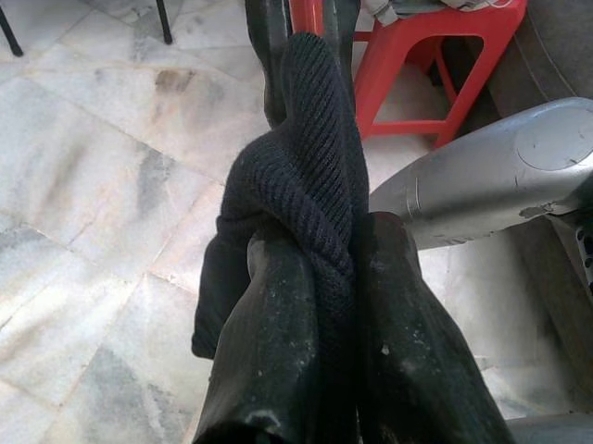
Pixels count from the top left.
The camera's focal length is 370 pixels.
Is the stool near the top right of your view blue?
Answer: No, the stool is red.
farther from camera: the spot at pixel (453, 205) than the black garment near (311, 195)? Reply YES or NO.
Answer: YES
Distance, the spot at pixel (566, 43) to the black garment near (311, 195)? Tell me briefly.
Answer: Roughly 80.0 centimetres in a straight line.
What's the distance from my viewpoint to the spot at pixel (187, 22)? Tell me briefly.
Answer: Roughly 110.8 centimetres from the viewpoint.
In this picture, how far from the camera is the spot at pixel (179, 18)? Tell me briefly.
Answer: 111.1 centimetres, roughly.
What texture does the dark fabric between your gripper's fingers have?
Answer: The dark fabric has a ribbed, knitted texture.
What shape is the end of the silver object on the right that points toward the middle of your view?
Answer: The end of the silver object is rounded.
